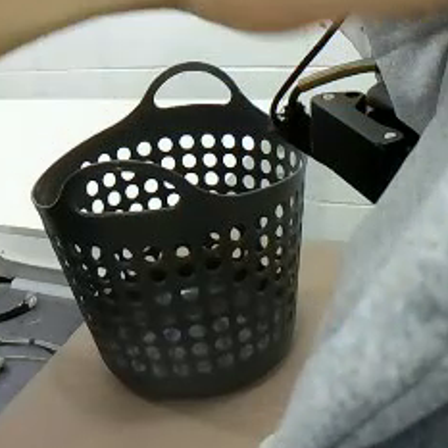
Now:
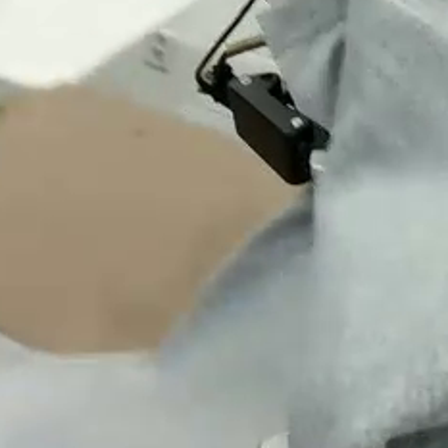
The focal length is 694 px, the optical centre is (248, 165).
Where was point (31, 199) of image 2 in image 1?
hidden
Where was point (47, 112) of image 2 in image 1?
hidden
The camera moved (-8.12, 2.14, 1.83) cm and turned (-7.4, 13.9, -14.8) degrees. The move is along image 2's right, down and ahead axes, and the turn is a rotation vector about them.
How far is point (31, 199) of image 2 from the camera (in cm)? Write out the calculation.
In image 1: hidden, so can't triangulate
Depth ≈ 61.9 cm
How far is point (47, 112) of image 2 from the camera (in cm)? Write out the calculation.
In image 1: hidden, so can't triangulate
Depth ≈ 76.2 cm
